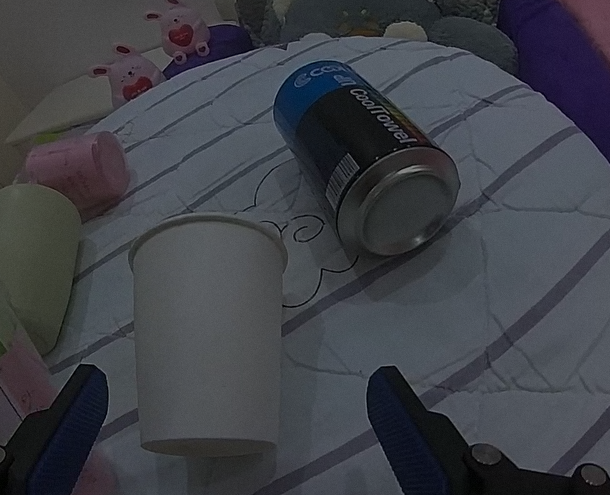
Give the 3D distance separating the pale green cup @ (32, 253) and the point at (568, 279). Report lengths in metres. 0.292 metres.
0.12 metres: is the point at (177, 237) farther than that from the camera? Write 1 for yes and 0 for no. 1
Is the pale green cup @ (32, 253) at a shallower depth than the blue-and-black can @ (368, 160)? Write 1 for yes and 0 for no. 0
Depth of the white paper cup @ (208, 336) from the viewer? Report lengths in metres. 0.140 metres.
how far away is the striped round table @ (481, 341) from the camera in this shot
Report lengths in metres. 0.164 metres.
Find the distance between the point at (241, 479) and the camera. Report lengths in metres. 0.152 metres.
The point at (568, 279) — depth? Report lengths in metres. 0.167 metres.
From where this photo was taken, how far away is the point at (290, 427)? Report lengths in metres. 0.163 metres.
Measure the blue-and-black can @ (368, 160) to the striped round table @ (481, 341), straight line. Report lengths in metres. 0.089 metres.
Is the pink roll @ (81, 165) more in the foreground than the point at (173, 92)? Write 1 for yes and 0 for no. 1
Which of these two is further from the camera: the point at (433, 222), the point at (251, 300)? The point at (433, 222).
